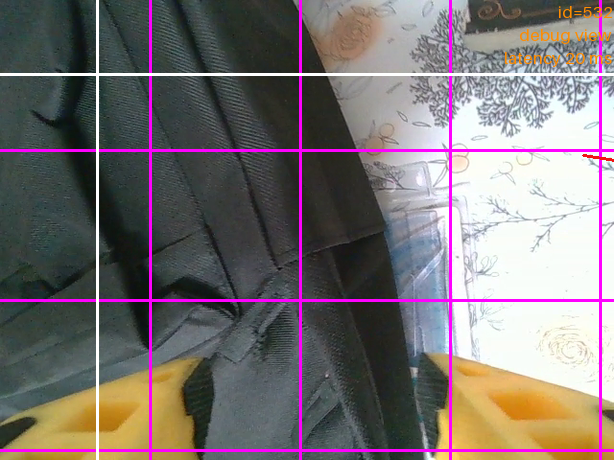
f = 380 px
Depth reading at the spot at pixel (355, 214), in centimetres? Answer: 15
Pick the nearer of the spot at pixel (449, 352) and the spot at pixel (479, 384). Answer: spot at pixel (479, 384)
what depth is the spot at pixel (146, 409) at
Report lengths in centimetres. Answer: 7
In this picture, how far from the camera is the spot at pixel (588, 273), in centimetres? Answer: 17
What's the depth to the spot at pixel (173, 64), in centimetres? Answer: 15
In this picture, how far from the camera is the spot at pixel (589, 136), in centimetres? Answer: 16
